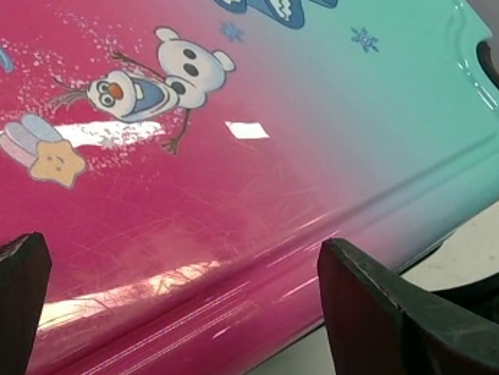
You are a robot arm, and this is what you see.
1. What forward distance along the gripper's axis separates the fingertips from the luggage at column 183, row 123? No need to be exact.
about 6 cm
